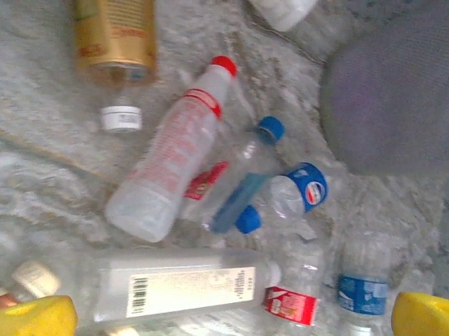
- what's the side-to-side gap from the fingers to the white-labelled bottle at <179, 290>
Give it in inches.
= 1.7 left
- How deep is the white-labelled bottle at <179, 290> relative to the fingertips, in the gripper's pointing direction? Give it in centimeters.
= 13.5
